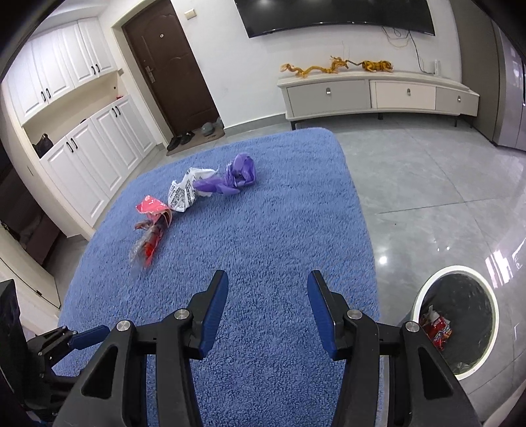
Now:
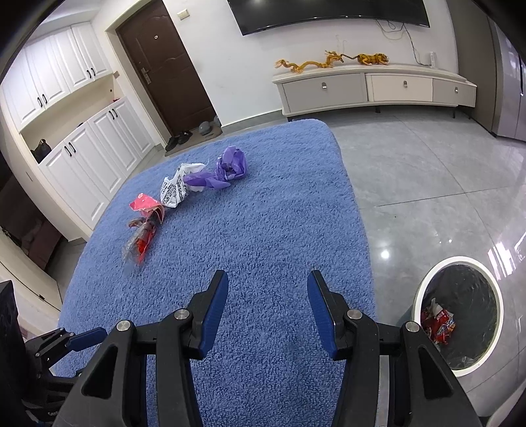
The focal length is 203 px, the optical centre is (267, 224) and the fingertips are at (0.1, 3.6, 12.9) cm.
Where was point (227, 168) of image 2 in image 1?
[237, 175]
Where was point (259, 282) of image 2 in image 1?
[270, 290]
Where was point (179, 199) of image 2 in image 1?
[188, 204]
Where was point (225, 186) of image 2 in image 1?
[234, 193]
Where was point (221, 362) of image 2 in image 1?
[233, 366]
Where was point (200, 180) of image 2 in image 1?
[210, 186]
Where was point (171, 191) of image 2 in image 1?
[179, 195]
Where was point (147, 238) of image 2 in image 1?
[154, 241]
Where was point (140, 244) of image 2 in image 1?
[148, 248]
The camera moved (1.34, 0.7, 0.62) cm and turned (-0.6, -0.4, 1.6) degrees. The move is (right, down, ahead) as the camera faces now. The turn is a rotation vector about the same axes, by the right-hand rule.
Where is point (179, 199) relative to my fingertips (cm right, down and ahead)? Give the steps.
In image 1: (188, 204)
Lens distortion: too large to triangulate
Estimated depth ~ 27.6 cm
Right of the camera ~ -12.8 cm
Down from the camera ~ -3.6 cm
Offset = (right, down, depth) - fingertips = (-12.8, -3.6, 27.6) - (0.1, 3.6, 12.9) = (-12.9, -7.2, 14.7) cm
Between the fingers? no
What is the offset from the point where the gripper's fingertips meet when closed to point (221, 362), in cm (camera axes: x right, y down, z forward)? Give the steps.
In image 1: (233, 366)
Lens distortion: too large to triangulate
Estimated depth ~ 13.8 cm
Right of the camera ~ -3.9 cm
Down from the camera ~ 11.6 cm
Offset = (right, down, depth) - fingertips = (-3.9, 11.6, 13.8) - (0.1, 3.6, 12.9) = (-4.0, 8.0, 0.9) cm
Between the fingers? no
